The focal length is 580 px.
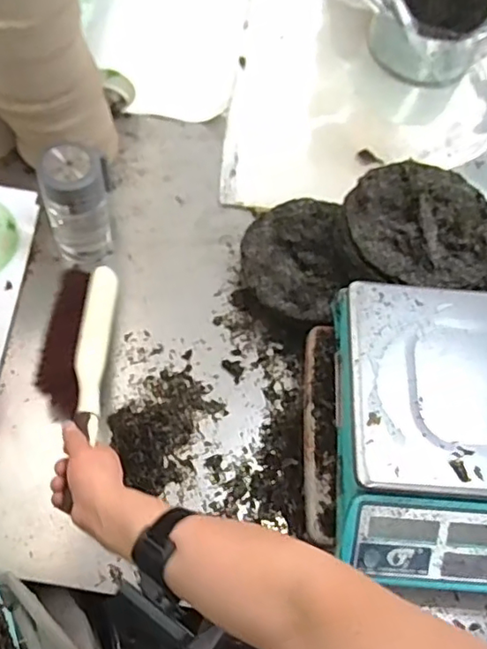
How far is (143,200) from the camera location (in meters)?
0.883

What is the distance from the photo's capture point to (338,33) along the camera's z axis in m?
1.130

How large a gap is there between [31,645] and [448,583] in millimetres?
446

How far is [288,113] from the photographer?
3.535 ft

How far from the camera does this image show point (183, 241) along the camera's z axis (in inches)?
33.69

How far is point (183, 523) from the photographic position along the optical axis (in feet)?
1.469

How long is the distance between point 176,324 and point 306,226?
223mm

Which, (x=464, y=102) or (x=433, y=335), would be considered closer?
(x=433, y=335)

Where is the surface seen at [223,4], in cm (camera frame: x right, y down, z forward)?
(-4.0, -54.8, 107.5)

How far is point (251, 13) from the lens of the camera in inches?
42.40

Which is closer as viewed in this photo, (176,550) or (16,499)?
(176,550)

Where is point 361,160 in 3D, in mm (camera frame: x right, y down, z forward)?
(181, -250, 956)

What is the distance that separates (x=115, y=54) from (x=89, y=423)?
67.7cm

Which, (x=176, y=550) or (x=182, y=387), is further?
(x=182, y=387)

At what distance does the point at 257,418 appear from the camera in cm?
73.7

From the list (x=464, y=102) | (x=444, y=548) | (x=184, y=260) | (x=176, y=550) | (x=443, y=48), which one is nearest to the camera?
(x=176, y=550)

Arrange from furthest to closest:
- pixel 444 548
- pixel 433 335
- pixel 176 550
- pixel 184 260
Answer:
1. pixel 184 260
2. pixel 433 335
3. pixel 444 548
4. pixel 176 550

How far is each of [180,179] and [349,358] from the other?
17.49 inches

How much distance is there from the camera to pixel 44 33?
0.685 metres

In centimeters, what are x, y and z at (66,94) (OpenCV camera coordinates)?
(-23.1, -29.1, 77.0)

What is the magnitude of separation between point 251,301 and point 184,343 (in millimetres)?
114

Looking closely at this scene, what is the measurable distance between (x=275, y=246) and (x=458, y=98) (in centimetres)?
73.6

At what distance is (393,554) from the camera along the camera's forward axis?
0.571 meters
